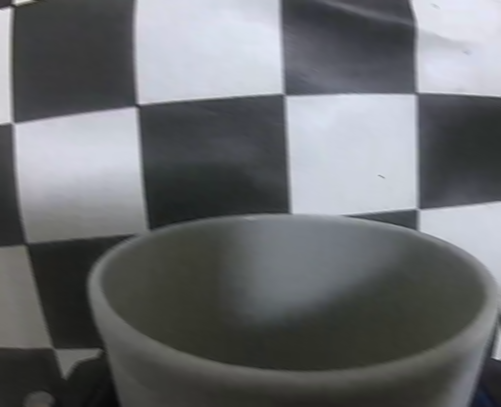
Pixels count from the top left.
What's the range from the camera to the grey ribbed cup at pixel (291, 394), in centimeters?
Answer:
4.8
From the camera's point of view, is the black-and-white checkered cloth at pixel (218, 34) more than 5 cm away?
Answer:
yes
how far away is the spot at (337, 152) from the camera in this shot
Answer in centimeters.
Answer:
12.9
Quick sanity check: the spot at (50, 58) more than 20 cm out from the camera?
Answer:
no
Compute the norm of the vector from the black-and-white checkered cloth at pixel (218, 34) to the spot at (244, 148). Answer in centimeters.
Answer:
3.7
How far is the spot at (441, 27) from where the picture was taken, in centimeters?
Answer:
12.4
